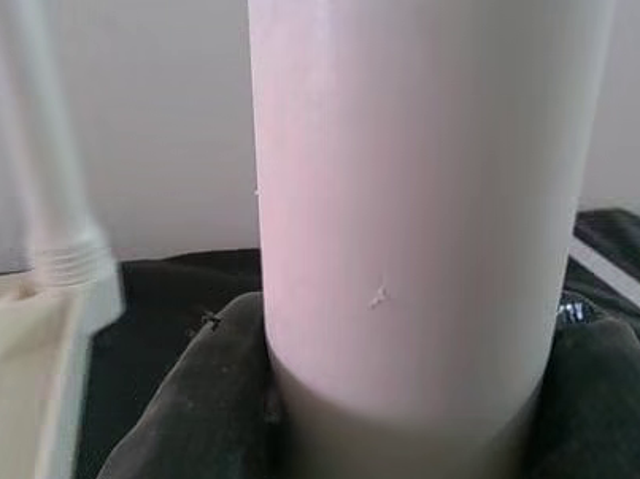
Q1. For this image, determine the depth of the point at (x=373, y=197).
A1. about 6.1cm

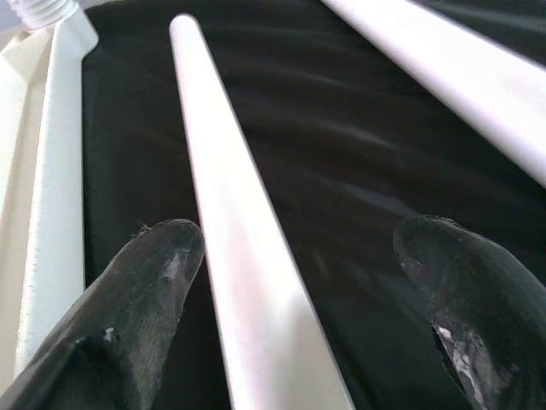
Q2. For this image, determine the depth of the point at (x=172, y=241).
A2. about 8.0cm

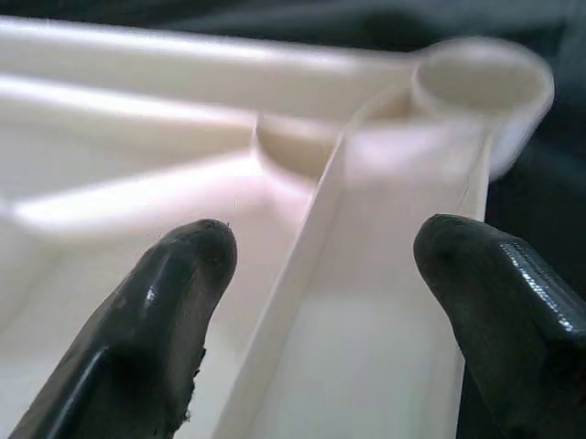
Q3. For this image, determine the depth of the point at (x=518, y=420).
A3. about 6.4cm

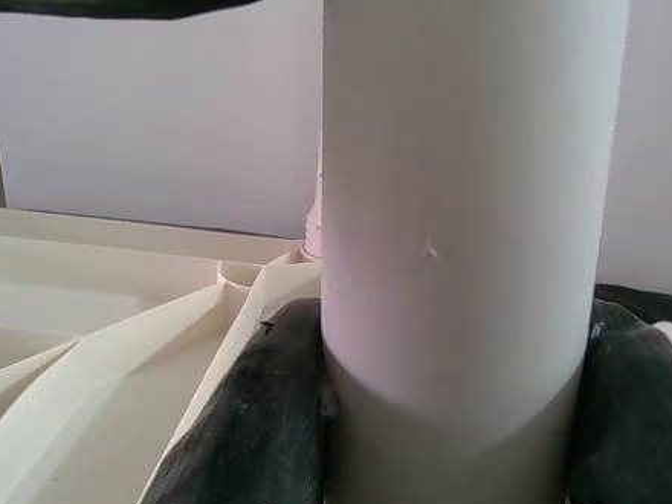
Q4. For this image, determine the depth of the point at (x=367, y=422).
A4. about 7.1cm

